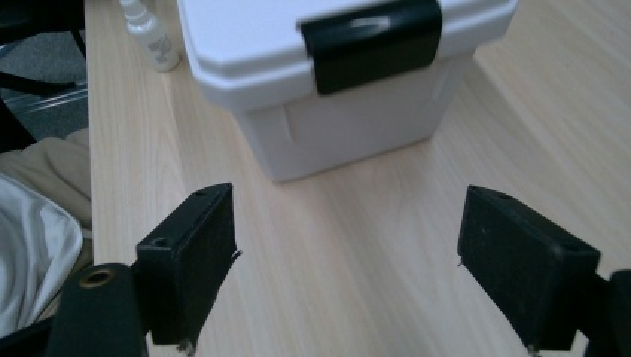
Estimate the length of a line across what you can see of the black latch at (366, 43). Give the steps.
Real size ~ 6.4 cm
Edge pixels: (313, 59), (440, 23)
Size in pixels = sqrt((440 - 313)**2 + (59 - 23)**2) = 132 px
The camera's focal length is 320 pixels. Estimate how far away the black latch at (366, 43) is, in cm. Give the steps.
Depth = focal length * real size / size in pixels = 320 * 6.4 / 132 = 15.5 cm
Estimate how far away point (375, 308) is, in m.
0.232
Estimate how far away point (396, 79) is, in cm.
19.8
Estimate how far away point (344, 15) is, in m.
0.154
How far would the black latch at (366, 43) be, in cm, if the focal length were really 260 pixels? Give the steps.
Depth = focal length * real size / size in pixels = 260 * 6.4 / 132 = 12.6 cm
